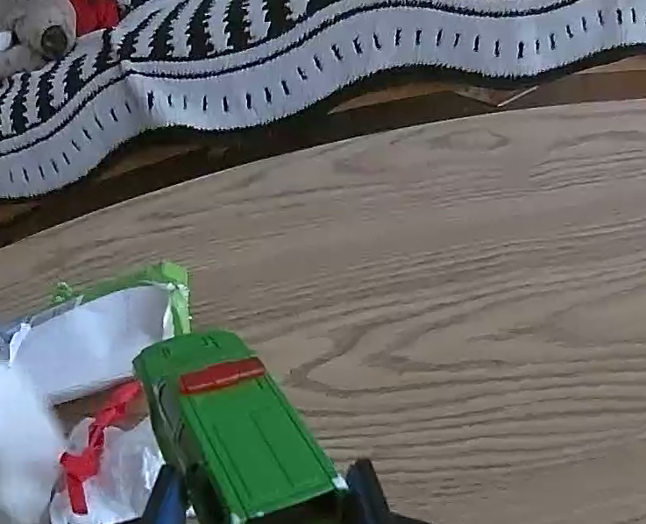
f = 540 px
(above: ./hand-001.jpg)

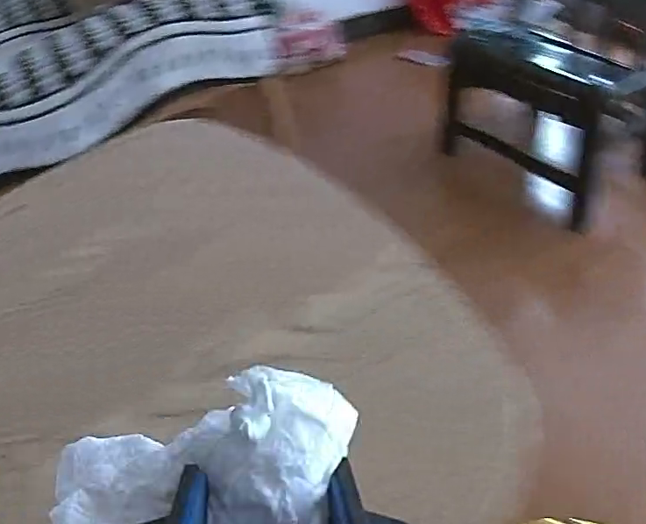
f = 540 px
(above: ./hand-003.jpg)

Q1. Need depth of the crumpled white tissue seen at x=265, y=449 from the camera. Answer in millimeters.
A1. 105 mm

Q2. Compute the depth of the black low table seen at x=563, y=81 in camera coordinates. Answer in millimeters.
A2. 899 mm

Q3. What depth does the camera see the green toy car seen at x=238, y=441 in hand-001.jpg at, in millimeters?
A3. 112 mm

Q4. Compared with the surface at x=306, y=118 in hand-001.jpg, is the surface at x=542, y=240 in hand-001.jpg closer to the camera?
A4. yes

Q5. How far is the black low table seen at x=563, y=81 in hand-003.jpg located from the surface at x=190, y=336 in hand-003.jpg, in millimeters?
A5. 891 mm

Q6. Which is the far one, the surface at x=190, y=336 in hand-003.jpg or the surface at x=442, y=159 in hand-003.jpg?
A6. the surface at x=442, y=159 in hand-003.jpg

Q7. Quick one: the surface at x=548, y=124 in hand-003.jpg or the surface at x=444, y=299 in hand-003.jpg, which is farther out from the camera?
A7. the surface at x=548, y=124 in hand-003.jpg

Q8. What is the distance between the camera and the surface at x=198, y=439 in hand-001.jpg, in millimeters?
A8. 111 mm

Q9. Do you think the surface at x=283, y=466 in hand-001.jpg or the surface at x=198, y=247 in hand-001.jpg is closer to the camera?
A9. the surface at x=283, y=466 in hand-001.jpg

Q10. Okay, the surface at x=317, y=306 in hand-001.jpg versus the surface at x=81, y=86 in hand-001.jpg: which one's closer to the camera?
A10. the surface at x=317, y=306 in hand-001.jpg

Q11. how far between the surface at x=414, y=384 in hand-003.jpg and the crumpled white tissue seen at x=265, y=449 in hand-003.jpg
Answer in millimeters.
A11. 153 mm

